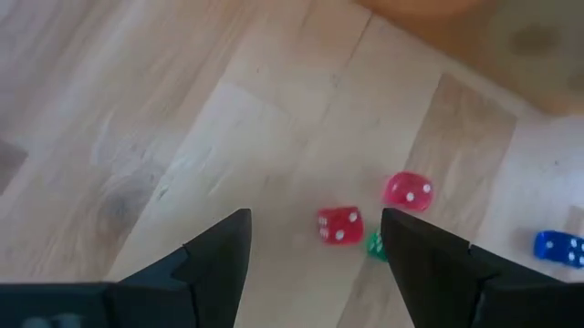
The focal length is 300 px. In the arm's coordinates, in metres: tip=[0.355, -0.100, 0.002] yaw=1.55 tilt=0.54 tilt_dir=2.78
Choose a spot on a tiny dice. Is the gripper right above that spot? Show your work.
Tiny dice: at (340, 226)
Going straight down, the gripper lands at: (317, 218)
Gap right in the picture ≈ 0.008 m
Gap up in the picture ≈ -0.003 m
Picture right, in the arm's axes = (cos(yaw), sin(yaw)) = (cos(1.55), sin(1.55)) = (0.021, 1.000)
Picture up, in the arm's axes = (-sin(yaw), cos(yaw)) = (-1.000, 0.021)
Move = gap right × picture right + gap up × picture up = 0.008 × (0.021, 1.000) + (-0.003) × (-1.000, 0.021) = (0.003, 0.008) m
Target = tip + move = (0.355, -0.100) + (0.003, 0.008) = (0.358, -0.092) m
Distance to move = √(0.003² + 0.008²) = 0.009 m
Lined up (within 0.02 m)? 0.009 < 0.02, so yes
